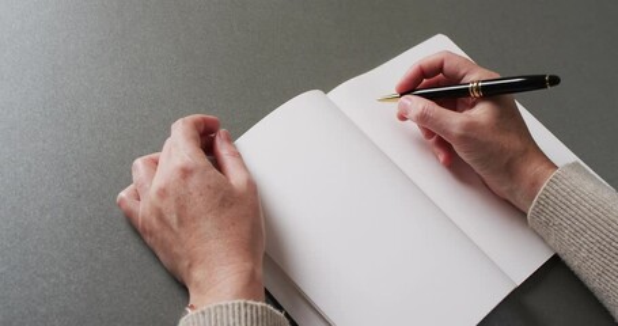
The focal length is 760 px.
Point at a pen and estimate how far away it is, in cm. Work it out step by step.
Pixel: (482, 87)
Opposite edges: (378, 99), (558, 80)
Span in pixels = √((558 - 378)² + (99 - 80)²) = 181 px
Actual span ≈ 13.3 cm
Distance = focal length · actual span / span in pixels = 760 · 13.3 / 181 = 55.8 cm
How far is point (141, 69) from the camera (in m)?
0.586
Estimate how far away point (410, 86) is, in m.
0.598
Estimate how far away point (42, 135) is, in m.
0.550
